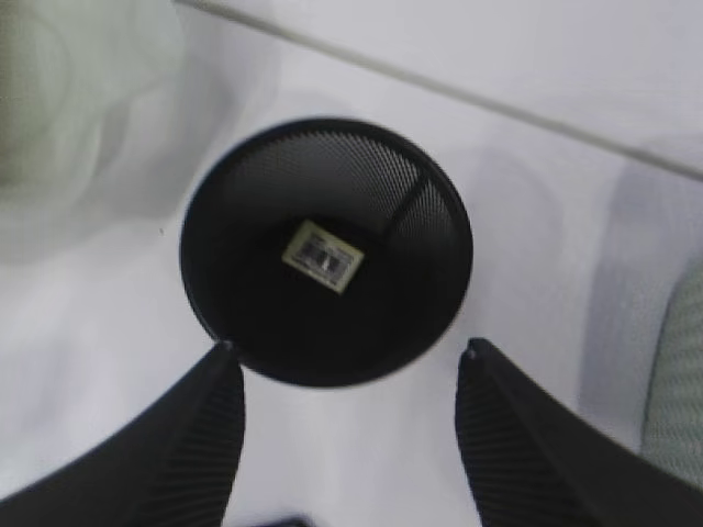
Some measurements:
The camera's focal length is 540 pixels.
the pen holder located at [327, 251] width estimate:
3.2 inches
the pen holder located at [327, 251] camera range:
9.6 inches
